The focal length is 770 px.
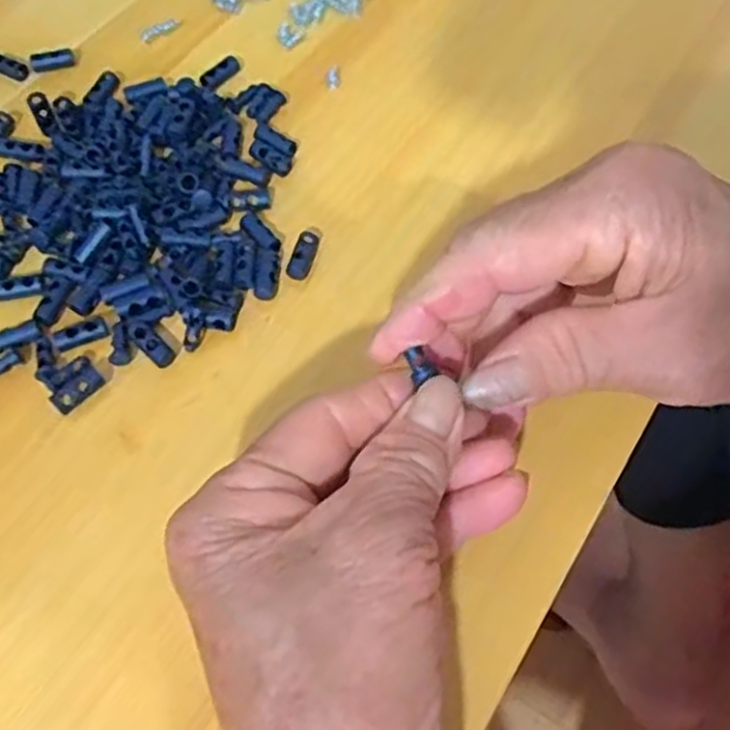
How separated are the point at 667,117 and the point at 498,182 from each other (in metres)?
0.09

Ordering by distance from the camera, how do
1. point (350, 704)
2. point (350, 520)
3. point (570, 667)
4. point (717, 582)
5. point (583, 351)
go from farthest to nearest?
point (570, 667)
point (717, 582)
point (583, 351)
point (350, 520)
point (350, 704)

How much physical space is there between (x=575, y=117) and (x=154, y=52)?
194mm

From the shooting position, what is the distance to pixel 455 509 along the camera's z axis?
0.22 metres

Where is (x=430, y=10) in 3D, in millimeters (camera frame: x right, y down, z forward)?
(31, -169, 369)

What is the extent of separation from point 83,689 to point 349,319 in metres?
0.15

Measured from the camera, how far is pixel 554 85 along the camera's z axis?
13.25 inches

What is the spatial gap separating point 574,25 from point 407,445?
9.74 inches

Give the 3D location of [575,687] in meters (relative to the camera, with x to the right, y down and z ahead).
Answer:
(0.189, 0.289, 0.692)

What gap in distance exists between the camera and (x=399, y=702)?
0.525 ft

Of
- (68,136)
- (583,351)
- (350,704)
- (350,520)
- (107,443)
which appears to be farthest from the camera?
(68,136)

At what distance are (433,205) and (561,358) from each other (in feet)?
0.38

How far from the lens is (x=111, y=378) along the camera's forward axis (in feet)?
0.91

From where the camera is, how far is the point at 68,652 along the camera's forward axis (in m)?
0.23

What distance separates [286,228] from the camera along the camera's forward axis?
30.5 centimetres

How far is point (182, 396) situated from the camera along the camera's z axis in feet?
0.89

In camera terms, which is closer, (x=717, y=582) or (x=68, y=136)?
(x=68, y=136)

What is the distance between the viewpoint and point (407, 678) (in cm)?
16.3

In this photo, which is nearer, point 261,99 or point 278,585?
point 278,585

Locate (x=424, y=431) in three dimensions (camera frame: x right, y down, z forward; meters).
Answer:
(0.016, 0.018, 0.206)

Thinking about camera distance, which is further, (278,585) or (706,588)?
(706,588)

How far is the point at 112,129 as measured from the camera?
0.32 metres

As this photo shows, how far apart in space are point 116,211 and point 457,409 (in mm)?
162
